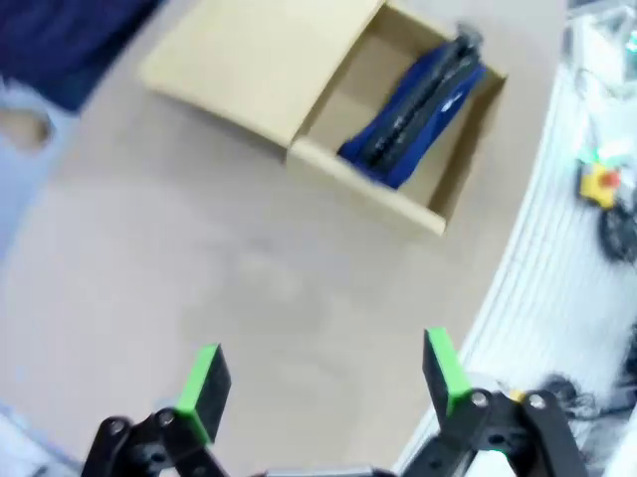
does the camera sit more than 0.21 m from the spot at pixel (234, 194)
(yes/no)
yes
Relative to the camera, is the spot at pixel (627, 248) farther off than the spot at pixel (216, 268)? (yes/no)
yes
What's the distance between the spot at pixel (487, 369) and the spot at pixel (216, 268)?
0.512 m
